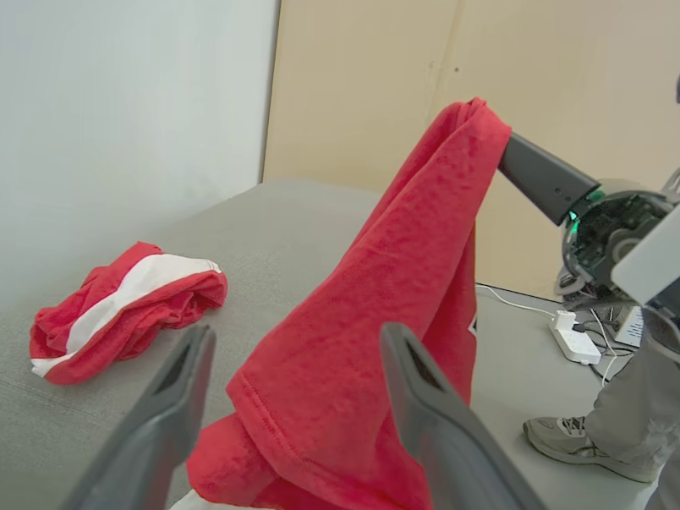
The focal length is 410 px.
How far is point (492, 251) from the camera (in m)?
1.49
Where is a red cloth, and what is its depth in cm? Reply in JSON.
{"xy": [304, 456], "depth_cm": 21.7}
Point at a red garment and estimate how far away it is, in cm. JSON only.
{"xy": [149, 293], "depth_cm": 40.8}
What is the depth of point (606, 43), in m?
1.05
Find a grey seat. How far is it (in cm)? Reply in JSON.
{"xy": [21, 428], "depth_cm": 40.6}
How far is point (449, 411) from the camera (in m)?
0.08
